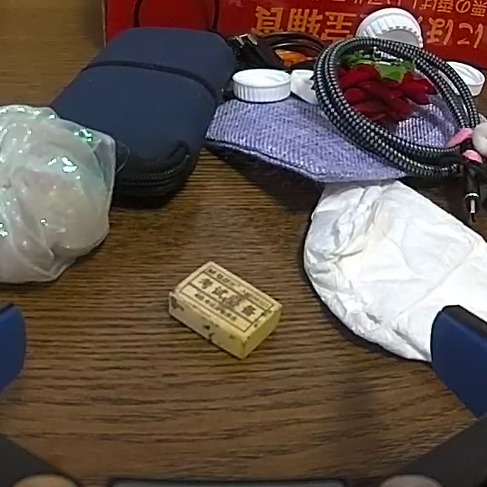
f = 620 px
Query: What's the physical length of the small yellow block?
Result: I'd guess 1.3 inches.
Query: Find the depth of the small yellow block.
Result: Around 7.7 inches.
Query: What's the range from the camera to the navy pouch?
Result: Somewhere near 10.6 inches.
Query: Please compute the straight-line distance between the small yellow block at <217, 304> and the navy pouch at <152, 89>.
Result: Just about 4.4 inches.
